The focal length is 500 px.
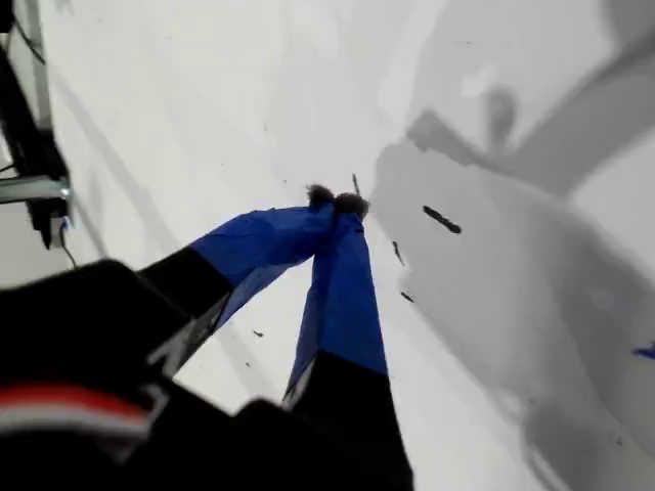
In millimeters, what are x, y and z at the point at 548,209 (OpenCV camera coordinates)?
(57, -10, 129)

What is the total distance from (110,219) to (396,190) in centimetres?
35.0

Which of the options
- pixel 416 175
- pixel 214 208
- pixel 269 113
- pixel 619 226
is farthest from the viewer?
pixel 214 208

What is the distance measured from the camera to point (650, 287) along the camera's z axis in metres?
0.117

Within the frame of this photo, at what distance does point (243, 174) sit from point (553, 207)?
0.480 feet

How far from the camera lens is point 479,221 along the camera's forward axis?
144 mm

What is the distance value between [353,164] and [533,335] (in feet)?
0.260

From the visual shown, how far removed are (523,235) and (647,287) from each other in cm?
3.1

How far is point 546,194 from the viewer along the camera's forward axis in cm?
12.9

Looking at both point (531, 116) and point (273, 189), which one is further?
point (273, 189)

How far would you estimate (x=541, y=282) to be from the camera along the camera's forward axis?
13.4cm

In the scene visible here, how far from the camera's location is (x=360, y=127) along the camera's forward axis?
0.551 feet

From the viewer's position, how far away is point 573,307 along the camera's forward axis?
0.130 metres

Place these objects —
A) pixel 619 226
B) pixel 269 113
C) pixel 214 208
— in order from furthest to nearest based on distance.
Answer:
pixel 214 208 → pixel 269 113 → pixel 619 226

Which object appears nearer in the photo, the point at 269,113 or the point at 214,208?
the point at 269,113

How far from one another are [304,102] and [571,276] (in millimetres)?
109

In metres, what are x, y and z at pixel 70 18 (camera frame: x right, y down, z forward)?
(-0.199, -0.179, 0.397)

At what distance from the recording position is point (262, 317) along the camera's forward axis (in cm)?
25.6

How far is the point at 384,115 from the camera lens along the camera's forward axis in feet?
0.525

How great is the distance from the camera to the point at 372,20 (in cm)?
15.6

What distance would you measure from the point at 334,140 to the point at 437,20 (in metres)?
0.053

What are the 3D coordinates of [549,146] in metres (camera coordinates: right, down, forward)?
(0.056, -0.025, 0.126)

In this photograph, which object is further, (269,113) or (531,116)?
(269,113)
